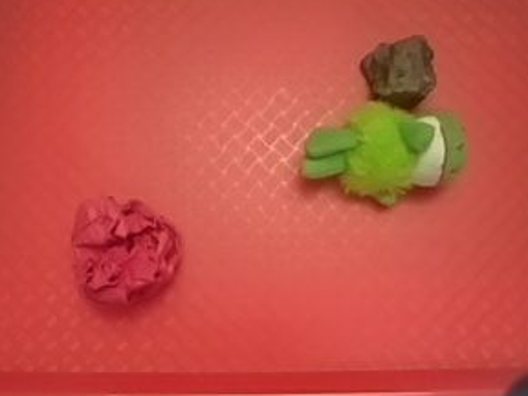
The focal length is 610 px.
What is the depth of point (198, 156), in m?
0.30
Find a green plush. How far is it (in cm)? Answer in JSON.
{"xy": [382, 153], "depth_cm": 26.2}
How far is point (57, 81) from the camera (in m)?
0.30
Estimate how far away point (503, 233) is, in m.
0.30
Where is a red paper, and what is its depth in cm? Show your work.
Pixel: (127, 248)
Opposite edges: (74, 252), (180, 252)
Size in the image = 180 − 74 = 106 px
Physical size ≈ 4.7 cm
Depth = focal length × physical size / size in the image = 610 × 4.7 / 106 = 27.0 cm
